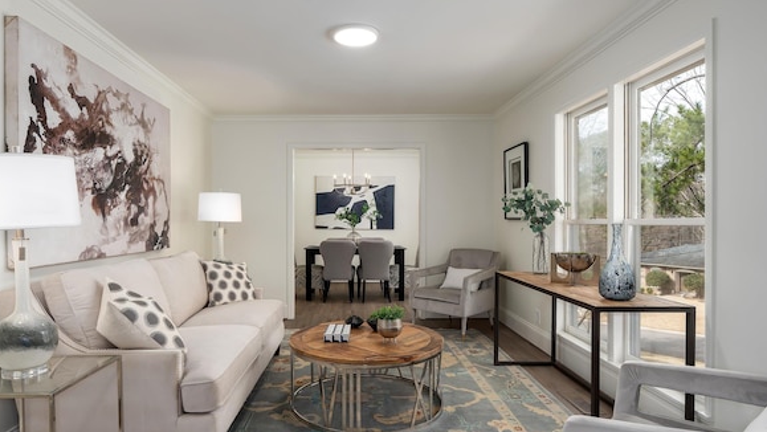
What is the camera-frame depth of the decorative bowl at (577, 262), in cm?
308.4
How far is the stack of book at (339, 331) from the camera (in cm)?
281.4
